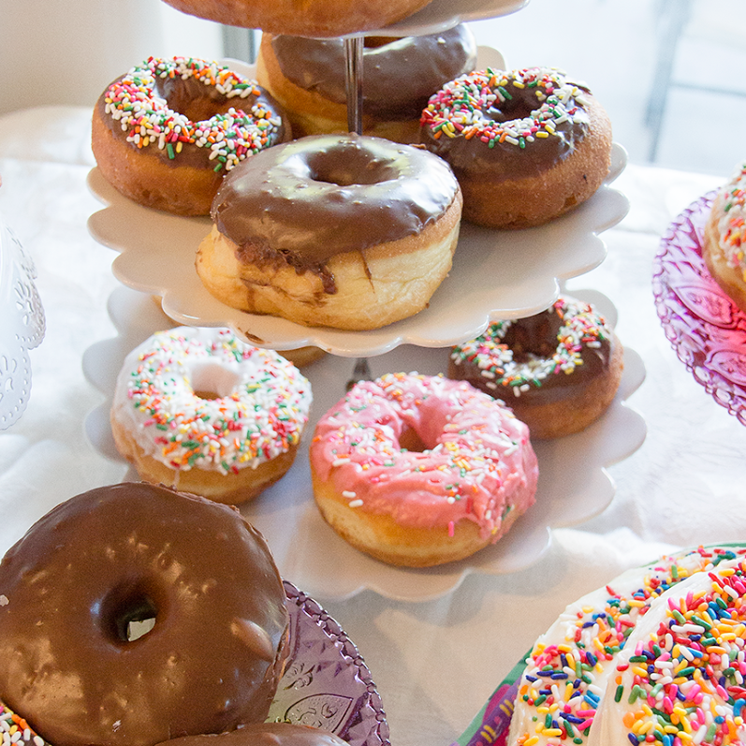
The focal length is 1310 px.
Is it the white scalloped cake stand located at column 303, row 519 or the decorative patterned plate located at column 296, row 701 that's farther from the camera? Reply in plain English.

It would be the white scalloped cake stand.

In the actual world, the white scalloped cake stand located at column 303, row 519 is how far from the decorative patterned plate located at column 296, row 701? Report lengths in metres. Reply in plain English.

About 0.137 m apart.

